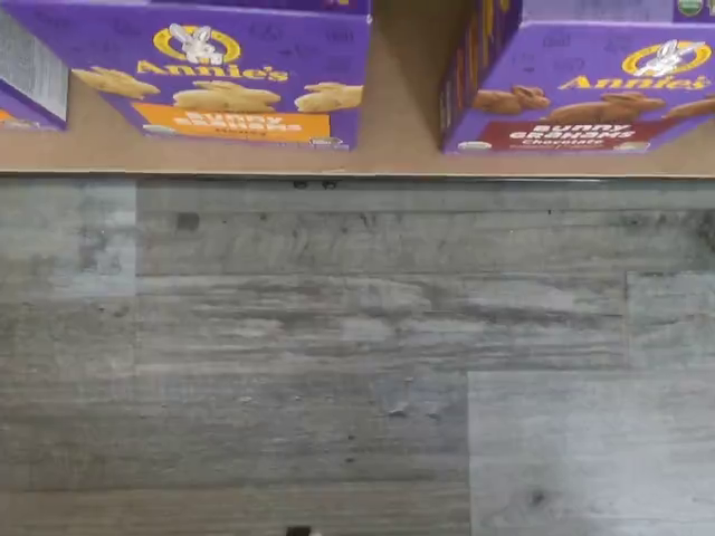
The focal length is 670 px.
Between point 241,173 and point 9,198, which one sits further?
point 9,198

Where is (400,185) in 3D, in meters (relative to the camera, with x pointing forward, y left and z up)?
(0.516, -0.026, 0.072)

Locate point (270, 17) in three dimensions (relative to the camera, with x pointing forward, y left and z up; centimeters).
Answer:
(24.9, 3.5, 9.7)

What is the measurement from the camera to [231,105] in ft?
1.150

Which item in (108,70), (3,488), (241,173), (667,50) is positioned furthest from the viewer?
(3,488)

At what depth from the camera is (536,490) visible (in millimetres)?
509

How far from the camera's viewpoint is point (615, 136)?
1.323 feet

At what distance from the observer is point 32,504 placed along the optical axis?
0.492 meters

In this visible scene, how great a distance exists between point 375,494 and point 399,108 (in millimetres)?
279

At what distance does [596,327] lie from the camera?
0.517 metres

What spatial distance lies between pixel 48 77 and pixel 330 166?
17.8 centimetres

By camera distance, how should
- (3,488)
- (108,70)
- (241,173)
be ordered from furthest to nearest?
(3,488)
(241,173)
(108,70)

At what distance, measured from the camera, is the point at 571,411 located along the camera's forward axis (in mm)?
513

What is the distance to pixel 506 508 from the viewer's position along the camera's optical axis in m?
0.508

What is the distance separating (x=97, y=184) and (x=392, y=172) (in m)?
0.226

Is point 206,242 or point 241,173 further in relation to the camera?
point 206,242

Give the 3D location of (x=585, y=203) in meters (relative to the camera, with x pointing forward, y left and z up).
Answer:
(0.523, -0.169, 0.059)

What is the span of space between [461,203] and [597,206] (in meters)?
0.105

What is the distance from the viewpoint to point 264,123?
0.382m

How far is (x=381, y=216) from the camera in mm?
515

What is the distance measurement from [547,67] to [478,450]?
0.309m

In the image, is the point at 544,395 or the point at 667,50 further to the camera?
the point at 544,395

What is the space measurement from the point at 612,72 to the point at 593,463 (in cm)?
32.1
